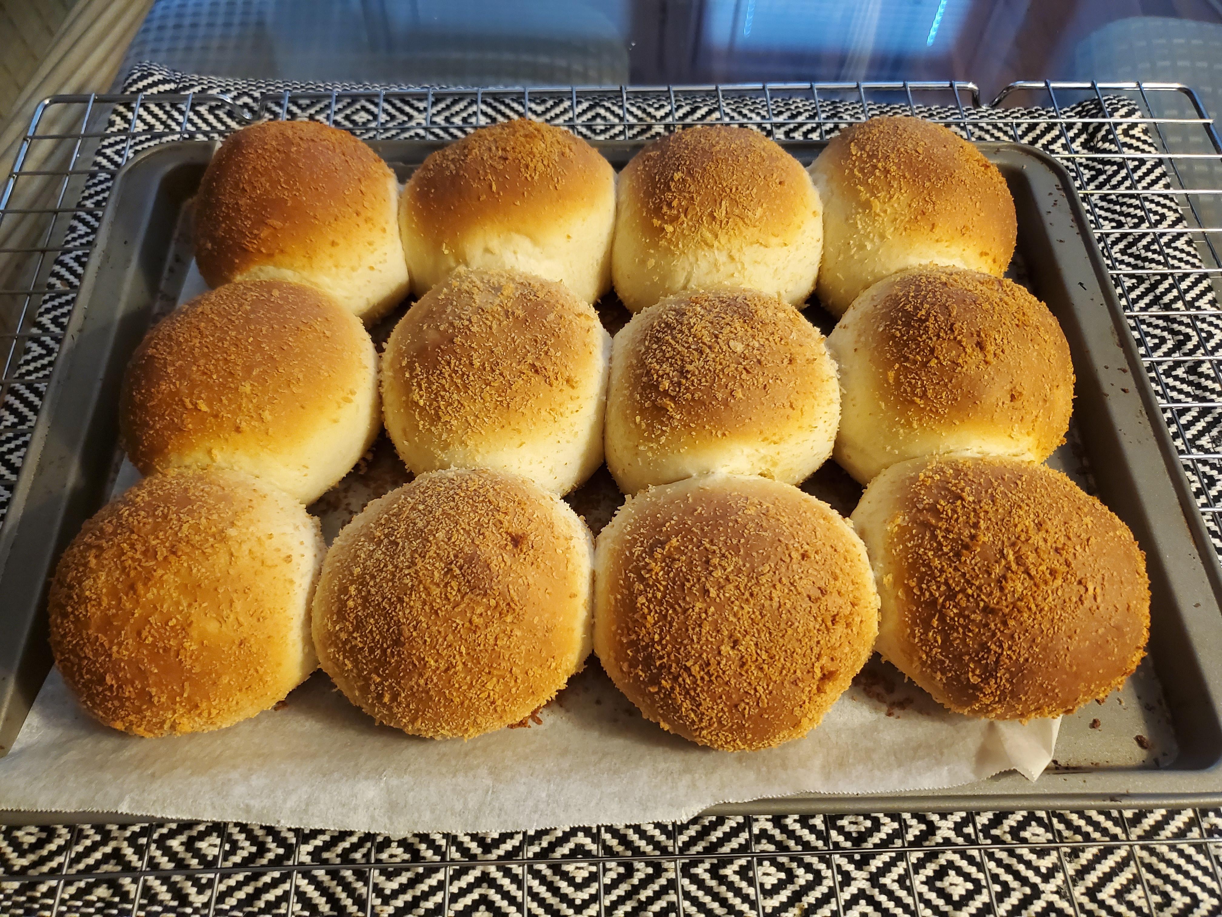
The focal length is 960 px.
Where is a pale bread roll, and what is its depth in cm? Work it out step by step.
Position in the image: (187, 604)
Opposite edges: (75, 692), (304, 511)
Span in the image = sqrt((304 - 75)^2 + (692 - 511)^2) = 292 px
Physical span: about 8.5 cm
Depth = focal length * physical span / span in the image = 960 * 8.5 / 292 = 27.9 cm
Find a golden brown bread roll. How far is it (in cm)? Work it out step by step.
Position in the image: (1002, 585)
Opposite edges: (865, 494), (1132, 673)
Span in the image = sqrt((1132 - 865)^2 + (673 - 494)^2) = 321 px
Physical span: about 9.4 cm
Depth = focal length * physical span / span in the image = 960 * 9.4 / 321 = 28.1 cm
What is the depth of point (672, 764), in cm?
28.3
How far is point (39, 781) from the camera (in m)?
0.28
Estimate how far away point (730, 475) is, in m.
0.31
